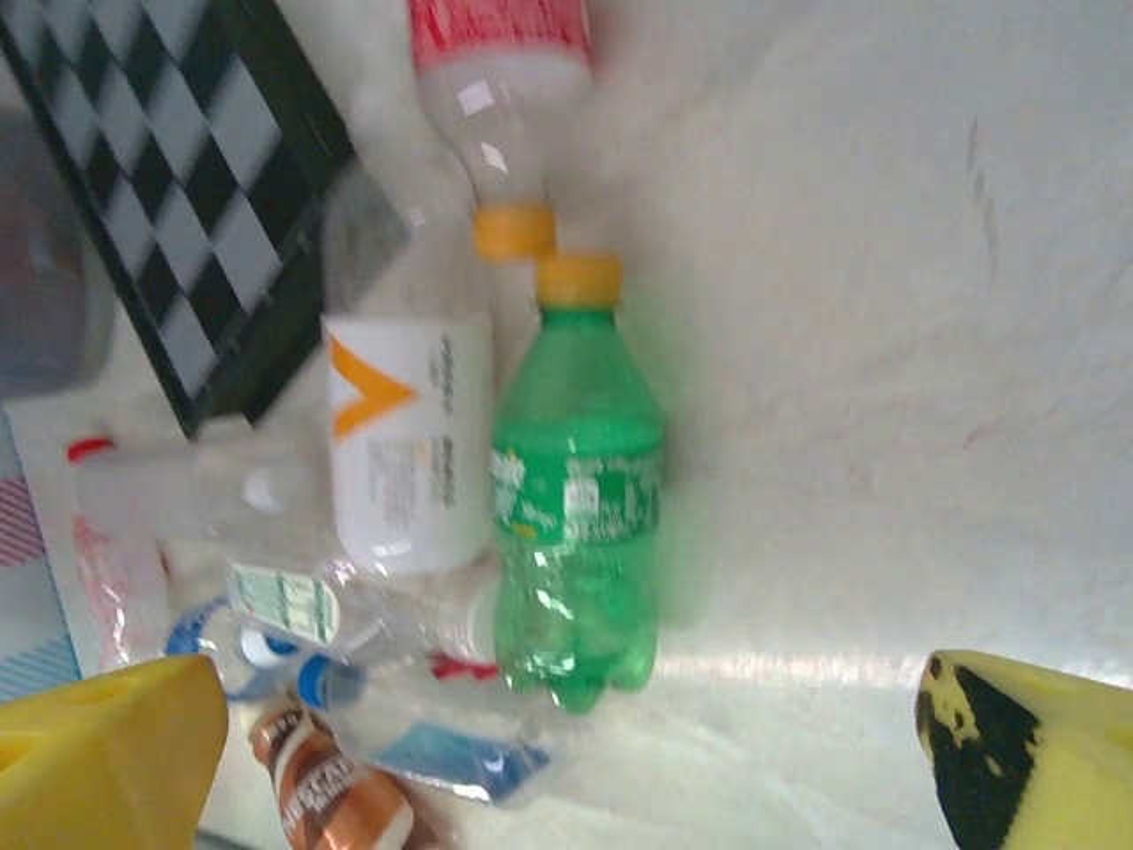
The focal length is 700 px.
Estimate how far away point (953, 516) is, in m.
0.213
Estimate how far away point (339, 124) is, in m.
0.329
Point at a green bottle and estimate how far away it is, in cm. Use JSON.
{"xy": [579, 424], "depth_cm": 22.4}
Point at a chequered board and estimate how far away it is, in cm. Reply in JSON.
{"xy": [195, 128], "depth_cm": 33.4}
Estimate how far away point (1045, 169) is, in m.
0.186
